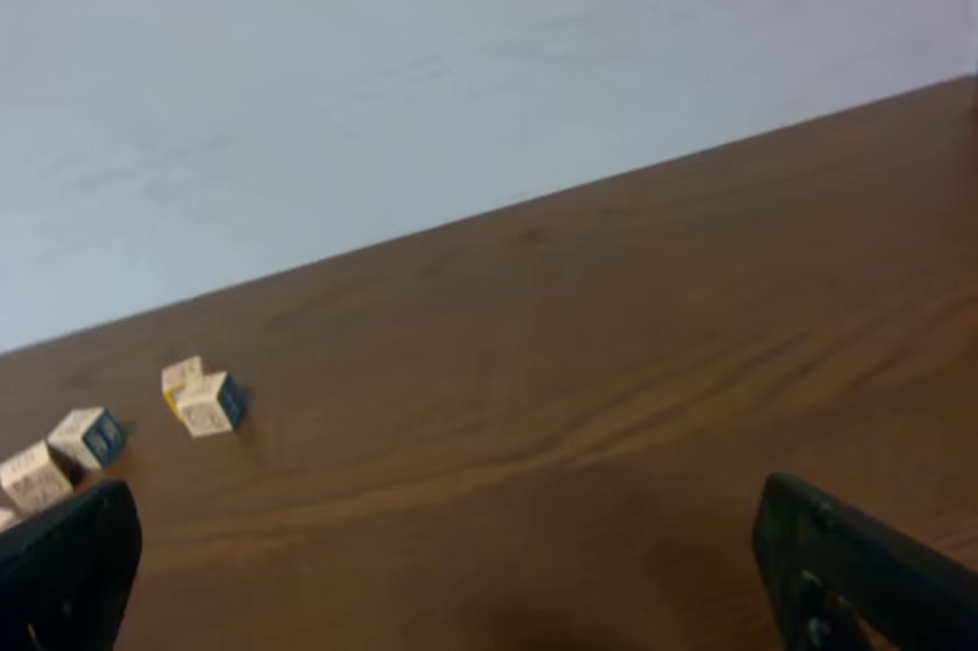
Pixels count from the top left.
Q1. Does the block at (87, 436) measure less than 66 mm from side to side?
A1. yep

